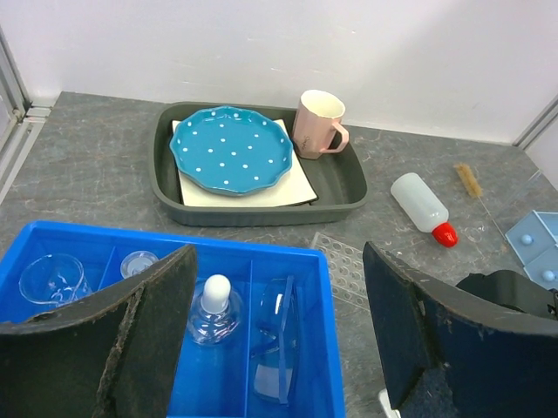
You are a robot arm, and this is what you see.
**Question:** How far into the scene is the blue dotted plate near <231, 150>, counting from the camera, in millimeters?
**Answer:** 568 mm

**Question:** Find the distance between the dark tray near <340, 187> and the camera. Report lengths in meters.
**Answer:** 0.63 m

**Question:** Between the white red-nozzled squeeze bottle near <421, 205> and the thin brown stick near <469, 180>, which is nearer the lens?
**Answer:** the white red-nozzled squeeze bottle

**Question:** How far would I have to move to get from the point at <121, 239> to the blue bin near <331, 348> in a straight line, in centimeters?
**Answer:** 26 cm

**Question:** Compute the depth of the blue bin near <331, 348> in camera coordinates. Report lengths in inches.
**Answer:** 14 in

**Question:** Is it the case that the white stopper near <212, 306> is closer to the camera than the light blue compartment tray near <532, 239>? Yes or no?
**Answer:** yes

